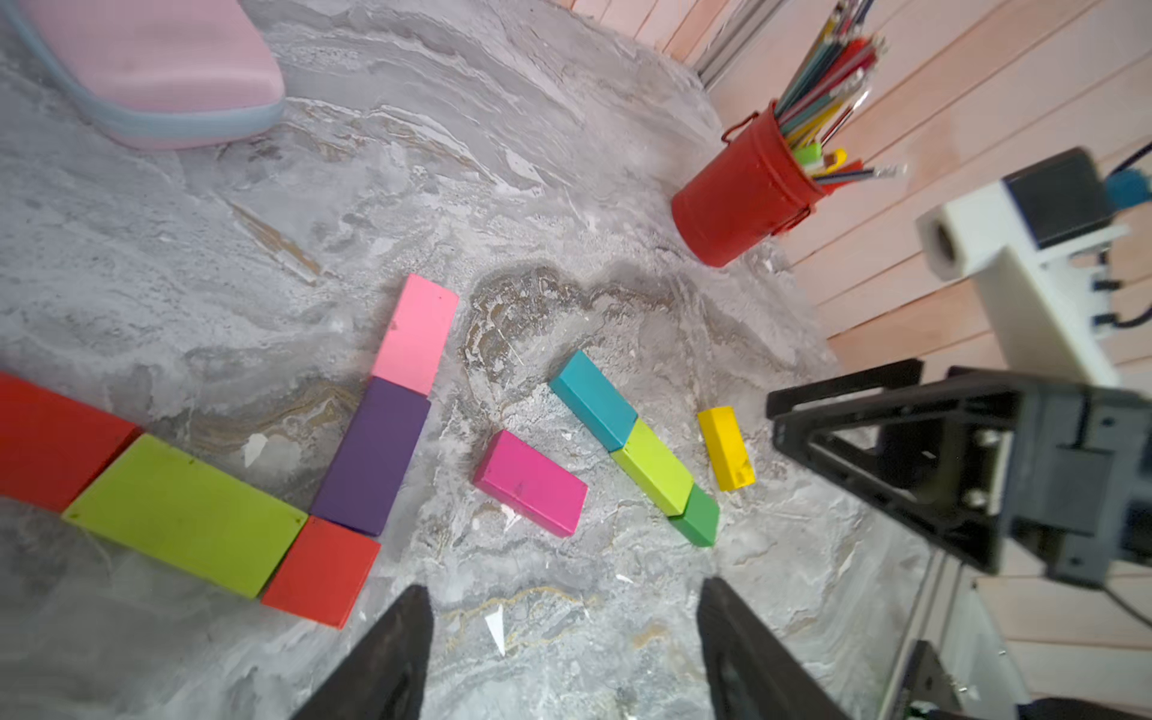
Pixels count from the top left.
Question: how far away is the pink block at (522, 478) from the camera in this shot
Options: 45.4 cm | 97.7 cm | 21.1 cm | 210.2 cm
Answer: 21.1 cm

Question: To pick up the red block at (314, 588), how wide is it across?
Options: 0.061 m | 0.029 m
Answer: 0.029 m

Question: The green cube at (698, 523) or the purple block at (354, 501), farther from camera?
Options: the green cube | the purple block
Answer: the green cube

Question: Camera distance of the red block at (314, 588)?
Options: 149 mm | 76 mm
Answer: 149 mm

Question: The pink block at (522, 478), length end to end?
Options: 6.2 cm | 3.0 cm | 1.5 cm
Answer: 6.2 cm

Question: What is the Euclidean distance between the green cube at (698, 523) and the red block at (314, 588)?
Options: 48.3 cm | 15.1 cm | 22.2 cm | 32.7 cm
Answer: 22.2 cm

